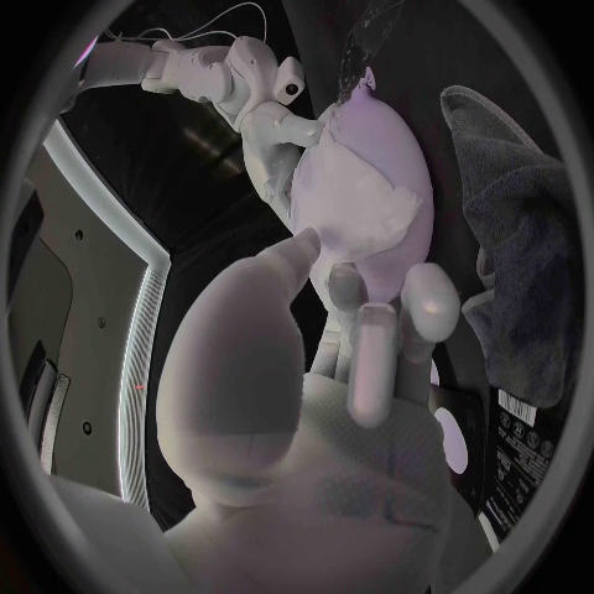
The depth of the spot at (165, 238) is 121.4 cm.
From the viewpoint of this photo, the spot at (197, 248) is 127.0 cm away.
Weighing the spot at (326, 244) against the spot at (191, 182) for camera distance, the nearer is the spot at (326, 244).
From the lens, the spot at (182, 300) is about 107.9 cm away.
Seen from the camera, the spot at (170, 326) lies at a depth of 101.9 cm.
